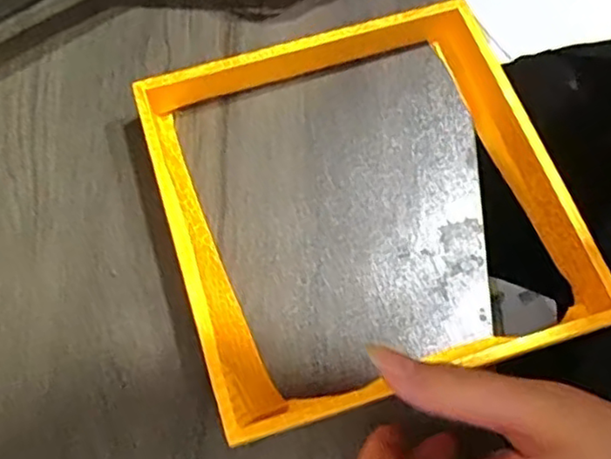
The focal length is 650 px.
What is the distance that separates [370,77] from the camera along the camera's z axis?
342 mm

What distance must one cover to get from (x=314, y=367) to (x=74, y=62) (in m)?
0.205

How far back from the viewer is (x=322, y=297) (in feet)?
1.000

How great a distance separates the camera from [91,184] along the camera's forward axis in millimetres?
318

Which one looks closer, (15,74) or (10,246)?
(10,246)

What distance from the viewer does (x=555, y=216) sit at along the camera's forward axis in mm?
300

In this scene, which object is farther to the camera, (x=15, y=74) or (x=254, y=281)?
(x=15, y=74)

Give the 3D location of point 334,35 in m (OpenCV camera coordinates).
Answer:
(0.014, -0.095, 0.319)

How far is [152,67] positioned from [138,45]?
0.016m

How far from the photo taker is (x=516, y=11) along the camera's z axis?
1.309 metres

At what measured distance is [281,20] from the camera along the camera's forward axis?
356 millimetres

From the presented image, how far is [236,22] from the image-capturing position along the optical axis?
354 millimetres

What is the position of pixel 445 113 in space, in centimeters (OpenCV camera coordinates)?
(7.1, -5.9, 33.3)

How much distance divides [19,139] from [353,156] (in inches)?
6.76

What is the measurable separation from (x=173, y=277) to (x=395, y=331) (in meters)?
0.105

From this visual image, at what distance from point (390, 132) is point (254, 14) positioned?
0.332 ft

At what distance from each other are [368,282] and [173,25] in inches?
6.89

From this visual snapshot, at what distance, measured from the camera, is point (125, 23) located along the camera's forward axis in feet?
1.150

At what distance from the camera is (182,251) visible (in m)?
0.280

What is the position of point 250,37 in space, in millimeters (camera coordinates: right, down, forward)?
(-30, -105, 354)
